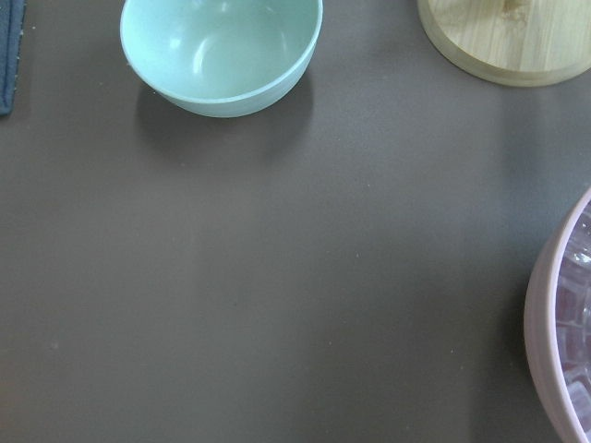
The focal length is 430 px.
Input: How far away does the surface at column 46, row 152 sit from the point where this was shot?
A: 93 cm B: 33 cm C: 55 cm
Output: B
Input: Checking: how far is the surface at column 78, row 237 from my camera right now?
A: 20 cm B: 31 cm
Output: B
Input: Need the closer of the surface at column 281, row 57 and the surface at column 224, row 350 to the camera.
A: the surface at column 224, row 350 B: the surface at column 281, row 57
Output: A
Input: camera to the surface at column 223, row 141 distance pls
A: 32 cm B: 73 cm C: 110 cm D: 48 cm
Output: A
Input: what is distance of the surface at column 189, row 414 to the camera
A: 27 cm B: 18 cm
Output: A
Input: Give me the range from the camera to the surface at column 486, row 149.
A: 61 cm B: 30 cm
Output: B
